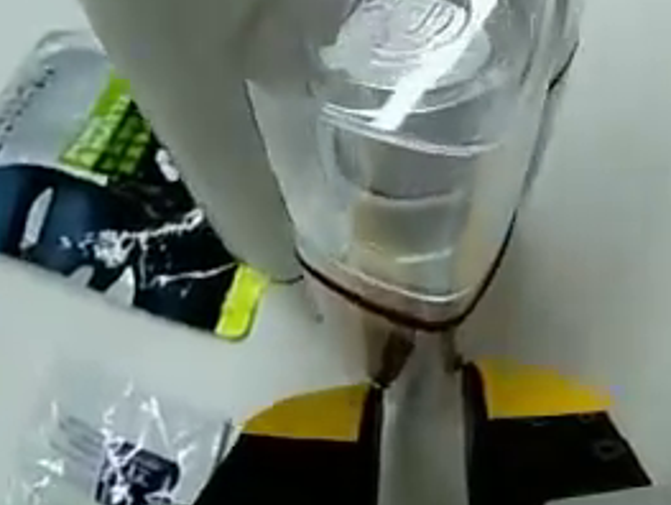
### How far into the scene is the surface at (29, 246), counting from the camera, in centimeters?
Somewhere near 18.2 centimeters.

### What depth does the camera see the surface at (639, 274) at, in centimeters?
That's 15.6 centimeters.

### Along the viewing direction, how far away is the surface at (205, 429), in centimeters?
Roughly 15.1 centimeters.

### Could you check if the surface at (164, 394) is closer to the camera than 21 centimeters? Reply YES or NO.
YES

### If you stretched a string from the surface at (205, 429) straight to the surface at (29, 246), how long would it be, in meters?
Roughly 0.096 meters in a straight line.

